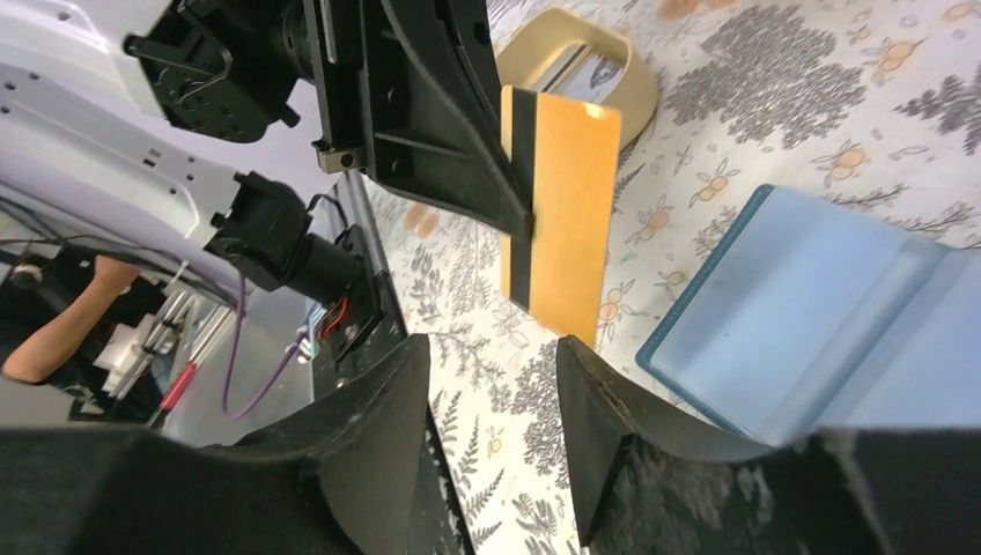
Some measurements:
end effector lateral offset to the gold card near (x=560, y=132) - Right by 2 cm.
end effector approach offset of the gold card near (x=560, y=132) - 5 cm.
